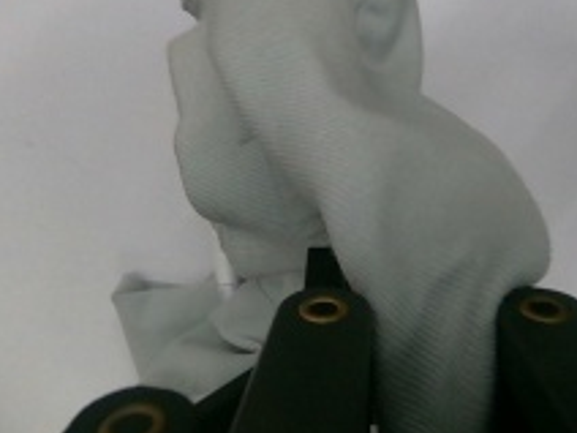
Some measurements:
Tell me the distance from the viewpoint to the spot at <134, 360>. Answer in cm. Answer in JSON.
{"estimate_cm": 36.3}
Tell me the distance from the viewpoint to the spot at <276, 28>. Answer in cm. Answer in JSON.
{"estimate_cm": 8.7}
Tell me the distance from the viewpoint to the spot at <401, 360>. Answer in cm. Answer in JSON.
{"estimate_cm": 7.8}
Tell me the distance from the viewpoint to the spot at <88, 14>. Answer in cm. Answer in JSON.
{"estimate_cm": 39.0}
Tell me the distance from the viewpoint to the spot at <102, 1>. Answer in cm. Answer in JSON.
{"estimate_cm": 39.1}
